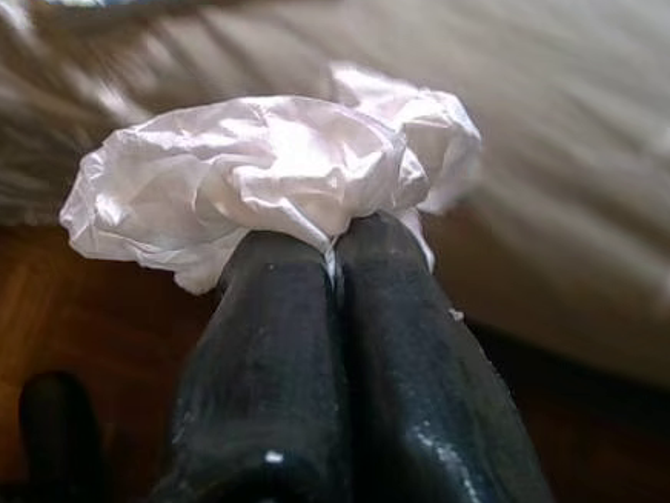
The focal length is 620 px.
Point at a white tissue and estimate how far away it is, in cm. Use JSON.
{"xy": [174, 189], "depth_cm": 10.2}
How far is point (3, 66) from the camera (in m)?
0.323
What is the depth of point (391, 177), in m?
0.094
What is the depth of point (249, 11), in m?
0.313
